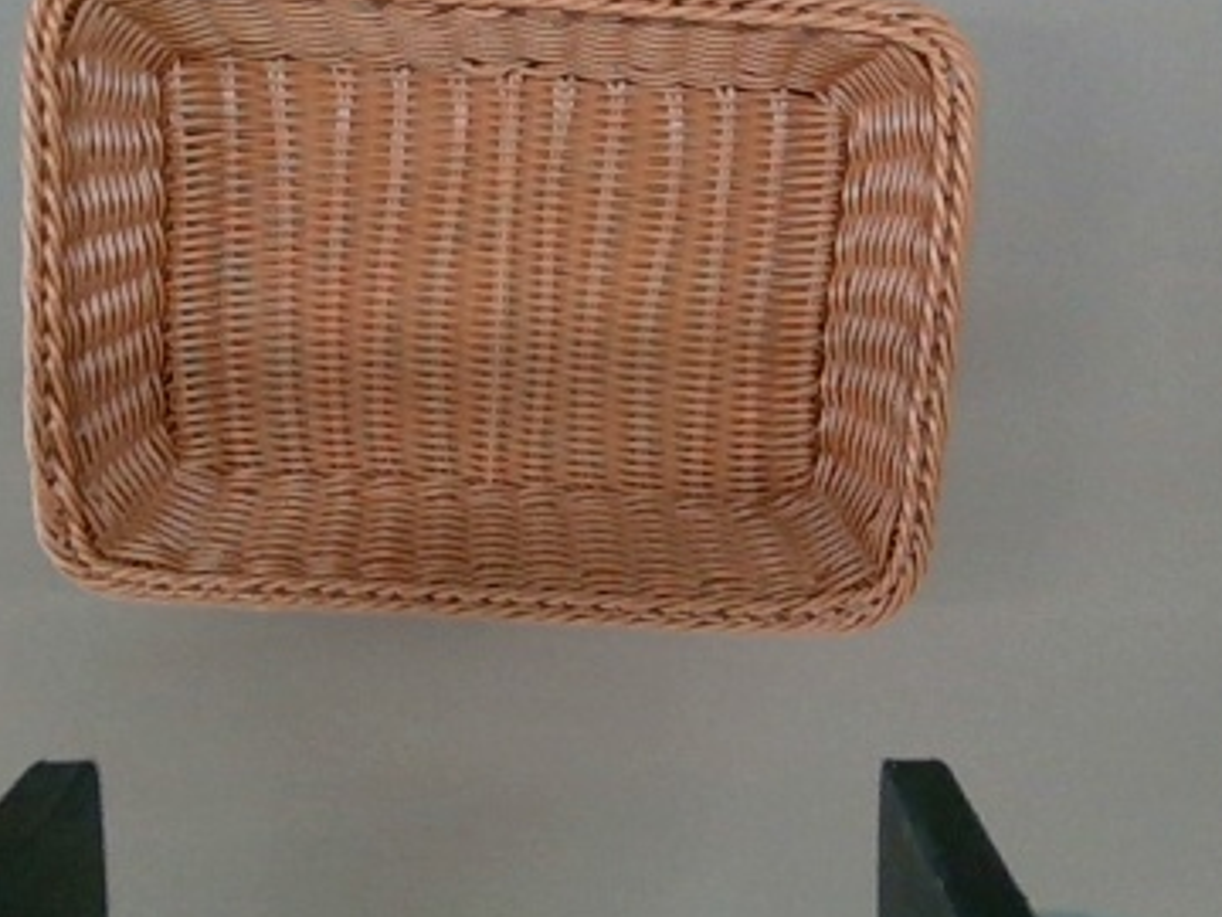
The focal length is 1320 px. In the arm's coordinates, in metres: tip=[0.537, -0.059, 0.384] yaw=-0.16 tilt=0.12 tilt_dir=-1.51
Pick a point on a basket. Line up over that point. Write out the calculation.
Basket: at (504, 293)
Where the gripper would land: (526, 256)
Offset right in the image ≈ -0.010 m
Offset up in the image ≈ -0.015 m
Image right, in the arm's axes = (cos(yaw), sin(yaw)) = (cos(-0.16), sin(-0.16)) = (0.987, -0.159)
Image up, in the arm's axes = (-sin(yaw), cos(yaw)) = (0.159, 0.987)
Move = offset right · image right + offset up · image up = -0.010 · (0.987, -0.159) + (-0.015) · (0.159, 0.987) = (-0.012, -0.013) m
Goal = tip + move = (0.537, -0.059) + (-0.012, -0.013) = (0.525, -0.072) m
Length of the move = √((-0.012)² + (-0.013)²) = 0.018 m
Lined up already (within 0.02 m)? 0.018 < 0.02, so yes
